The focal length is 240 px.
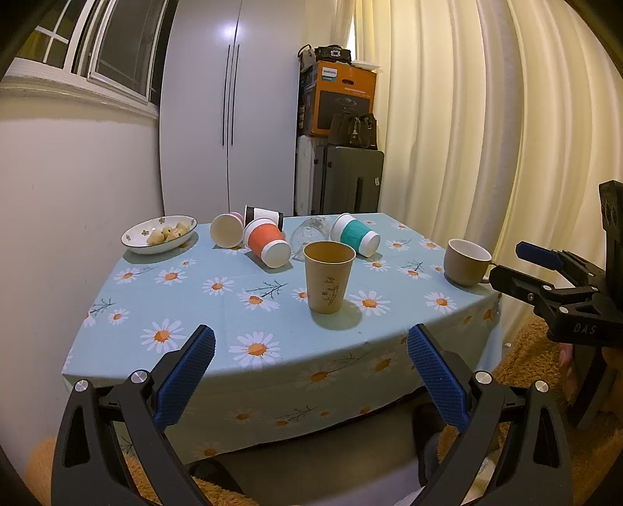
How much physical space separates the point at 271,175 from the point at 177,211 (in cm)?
75.7

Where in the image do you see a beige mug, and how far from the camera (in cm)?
[466,261], 38.3 cm

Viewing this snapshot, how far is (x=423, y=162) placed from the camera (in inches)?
45.15

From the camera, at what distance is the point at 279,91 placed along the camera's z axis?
140.8 cm

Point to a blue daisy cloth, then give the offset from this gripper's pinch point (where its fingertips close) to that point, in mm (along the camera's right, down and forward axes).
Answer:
(195,304), offset (-179, 32, 202)

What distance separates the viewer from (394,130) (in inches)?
49.43

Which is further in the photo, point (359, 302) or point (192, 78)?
point (192, 78)

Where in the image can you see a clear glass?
[310,236]

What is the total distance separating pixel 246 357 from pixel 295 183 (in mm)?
1709

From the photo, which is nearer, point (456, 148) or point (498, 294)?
point (498, 294)

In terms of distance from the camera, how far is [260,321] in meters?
0.315

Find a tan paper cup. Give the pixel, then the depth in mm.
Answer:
[329,276], 302 mm

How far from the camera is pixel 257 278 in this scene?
41.1 centimetres

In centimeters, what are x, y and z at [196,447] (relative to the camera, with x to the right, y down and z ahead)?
(-19.7, 31.4, 27.8)

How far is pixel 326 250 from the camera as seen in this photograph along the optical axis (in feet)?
1.139

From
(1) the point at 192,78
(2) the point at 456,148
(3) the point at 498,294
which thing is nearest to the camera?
(3) the point at 498,294

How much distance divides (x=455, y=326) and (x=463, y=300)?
0.050 m

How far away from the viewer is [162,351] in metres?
0.242

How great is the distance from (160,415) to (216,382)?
20.7 cm

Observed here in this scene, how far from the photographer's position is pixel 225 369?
0.774ft

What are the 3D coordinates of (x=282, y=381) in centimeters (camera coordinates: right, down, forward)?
(-3.7, 14.8, 26.7)
